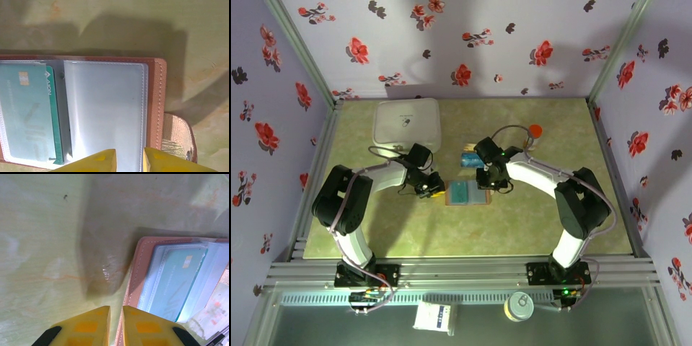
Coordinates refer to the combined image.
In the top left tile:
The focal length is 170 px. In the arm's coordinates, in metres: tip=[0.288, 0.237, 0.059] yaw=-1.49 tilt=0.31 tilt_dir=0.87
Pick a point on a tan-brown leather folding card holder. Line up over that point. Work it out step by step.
Tan-brown leather folding card holder: at (158, 101)
Spot straight below the gripper: (140, 128)
Offset right in the image ≈ 0.012 m
Offset up in the image ≈ 0.019 m
Image right, in the arm's axes = (cos(yaw), sin(yaw)) = (cos(-1.49), sin(-1.49)) = (0.081, -0.997)
Image up, in the arm's axes = (-sin(yaw), cos(yaw)) = (0.997, 0.081)
Move = offset right * image right + offset up * image up = 0.012 * (0.081, -0.997) + 0.019 * (0.997, 0.081) = (0.020, -0.010) m
Goal = tip + move = (0.288, 0.237) + (0.020, -0.010) = (0.308, 0.227) m
Distance to move = sqrt(0.020^2 + (-0.010)^2) = 0.022 m
Already lined up (within 0.02 m)? 0.022 >= 0.02, so no
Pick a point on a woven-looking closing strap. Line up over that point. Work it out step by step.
Woven-looking closing strap: at (179, 137)
Spot straight below the gripper: (140, 128)
Offset right in the image ≈ 0.028 m
Offset up in the image ≈ -0.009 m
Image right, in the arm's axes = (cos(yaw), sin(yaw)) = (cos(-1.49), sin(-1.49)) = (0.081, -0.997)
Image up, in the arm's axes = (-sin(yaw), cos(yaw)) = (0.997, 0.081)
Move = offset right * image right + offset up * image up = 0.028 * (0.081, -0.997) + (-0.009) * (0.997, 0.081) = (-0.007, -0.029) m
Goal = tip + move = (0.288, 0.237) + (-0.007, -0.029) = (0.281, 0.208) m
Distance to move = sqrt((-0.007)^2 + (-0.029)^2) = 0.030 m
Already lined up (within 0.02 m)? 0.030 >= 0.02, so no
